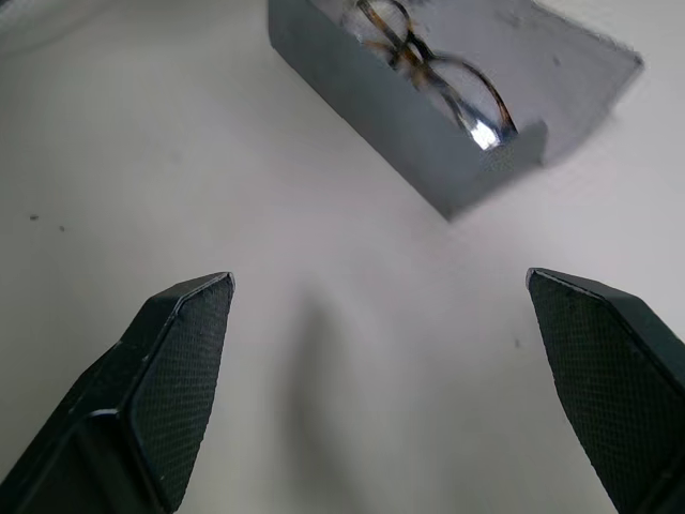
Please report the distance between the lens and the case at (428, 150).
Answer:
17.5 cm or so.
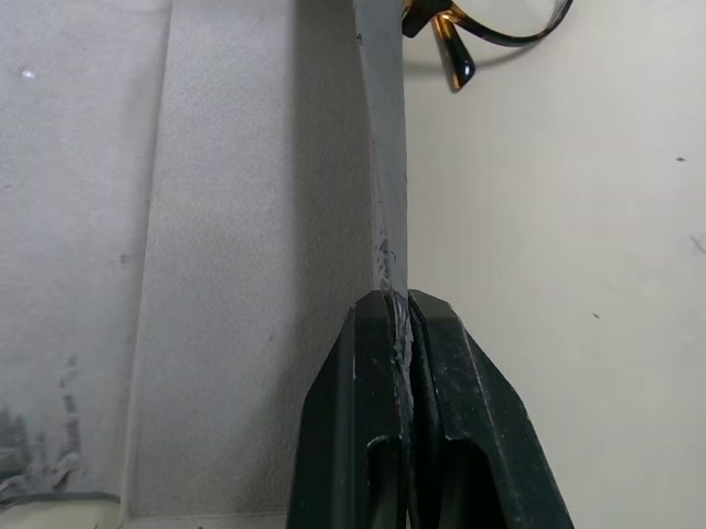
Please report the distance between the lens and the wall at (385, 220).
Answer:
10.4 cm or so.
